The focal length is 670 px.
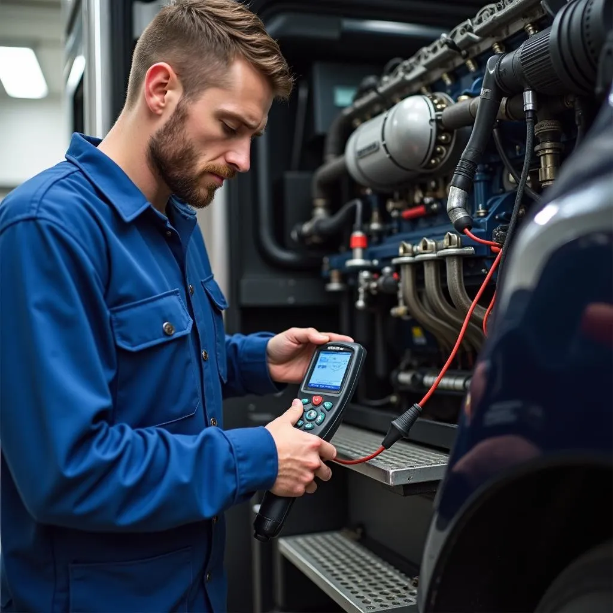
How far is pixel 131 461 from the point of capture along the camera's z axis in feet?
2.74

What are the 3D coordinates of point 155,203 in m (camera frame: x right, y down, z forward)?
(-0.25, -0.17, 1.11)

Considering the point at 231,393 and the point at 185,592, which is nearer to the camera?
the point at 185,592

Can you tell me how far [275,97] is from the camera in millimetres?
1170

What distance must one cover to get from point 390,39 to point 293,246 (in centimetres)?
67

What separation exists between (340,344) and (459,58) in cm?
71

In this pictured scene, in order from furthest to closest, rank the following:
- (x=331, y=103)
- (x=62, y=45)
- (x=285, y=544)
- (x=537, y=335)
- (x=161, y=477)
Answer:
(x=62, y=45) → (x=331, y=103) → (x=285, y=544) → (x=161, y=477) → (x=537, y=335)

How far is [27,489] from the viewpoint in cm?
81

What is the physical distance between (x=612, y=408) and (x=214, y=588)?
0.73 meters

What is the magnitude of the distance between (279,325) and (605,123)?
4.79 ft

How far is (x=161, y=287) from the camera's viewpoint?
1.01 m

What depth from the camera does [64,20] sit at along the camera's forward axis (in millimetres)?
2246

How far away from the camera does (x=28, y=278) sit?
32.4 inches

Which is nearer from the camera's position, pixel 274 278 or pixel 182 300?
pixel 182 300

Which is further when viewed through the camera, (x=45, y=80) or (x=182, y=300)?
(x=45, y=80)

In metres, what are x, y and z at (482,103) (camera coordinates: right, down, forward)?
(0.30, -0.35, 1.15)

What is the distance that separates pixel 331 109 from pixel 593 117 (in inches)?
42.1

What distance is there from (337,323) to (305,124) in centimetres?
64

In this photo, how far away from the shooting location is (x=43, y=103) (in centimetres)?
319

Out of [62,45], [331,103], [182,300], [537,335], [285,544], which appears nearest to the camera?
[537,335]

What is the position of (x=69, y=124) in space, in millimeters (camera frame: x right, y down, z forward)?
(-790, -608, 2238)

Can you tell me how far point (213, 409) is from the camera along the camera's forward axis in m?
1.10

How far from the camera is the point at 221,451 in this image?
2.91 feet
